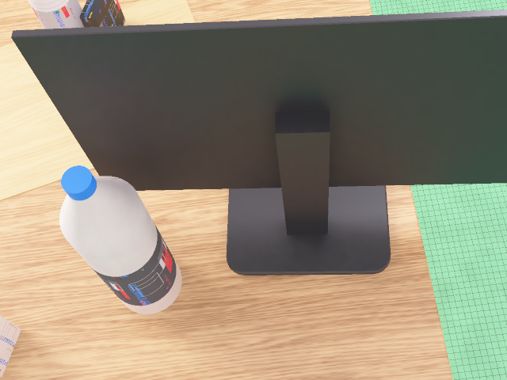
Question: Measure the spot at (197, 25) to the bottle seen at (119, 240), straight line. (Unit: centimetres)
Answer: 24.0

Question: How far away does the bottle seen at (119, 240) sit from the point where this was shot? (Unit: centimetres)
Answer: 69.8

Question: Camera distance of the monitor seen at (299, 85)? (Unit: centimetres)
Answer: 65.6

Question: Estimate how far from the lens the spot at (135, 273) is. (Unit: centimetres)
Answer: 77.3

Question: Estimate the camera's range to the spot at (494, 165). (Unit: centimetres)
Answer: 79.4

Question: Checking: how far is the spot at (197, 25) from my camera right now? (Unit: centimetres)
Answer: 58.6

